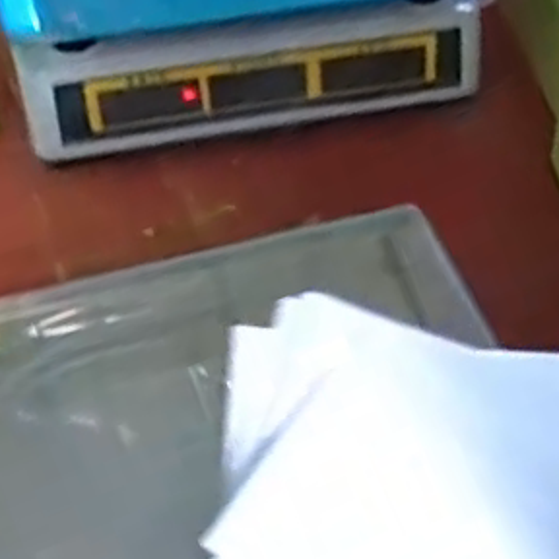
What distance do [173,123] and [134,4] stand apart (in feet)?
0.26

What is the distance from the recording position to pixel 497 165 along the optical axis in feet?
2.54

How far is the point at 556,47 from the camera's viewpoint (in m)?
0.75

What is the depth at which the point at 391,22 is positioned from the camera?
753 millimetres

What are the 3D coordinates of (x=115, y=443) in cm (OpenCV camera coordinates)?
(-7.5, 7.5, 49.3)

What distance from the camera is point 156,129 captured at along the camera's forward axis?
74.2 cm

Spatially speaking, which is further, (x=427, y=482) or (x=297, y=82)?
(x=297, y=82)

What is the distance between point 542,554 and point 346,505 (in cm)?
7.3

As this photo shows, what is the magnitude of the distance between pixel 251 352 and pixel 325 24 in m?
0.41

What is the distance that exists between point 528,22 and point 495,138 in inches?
3.75

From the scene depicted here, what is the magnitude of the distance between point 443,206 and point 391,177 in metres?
0.04

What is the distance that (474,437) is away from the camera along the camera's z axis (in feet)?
1.28

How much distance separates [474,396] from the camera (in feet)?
1.30

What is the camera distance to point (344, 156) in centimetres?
77.3

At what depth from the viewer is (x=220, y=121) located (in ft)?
2.47

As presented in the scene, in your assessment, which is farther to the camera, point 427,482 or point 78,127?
point 78,127

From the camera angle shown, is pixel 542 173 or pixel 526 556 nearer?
pixel 526 556

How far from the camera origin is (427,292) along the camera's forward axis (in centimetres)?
54.9

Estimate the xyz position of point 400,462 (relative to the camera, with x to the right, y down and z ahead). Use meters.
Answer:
(0.043, 0.065, 0.382)

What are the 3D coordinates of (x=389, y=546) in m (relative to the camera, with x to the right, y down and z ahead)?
(0.038, 0.091, 0.366)

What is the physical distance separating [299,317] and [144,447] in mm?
133
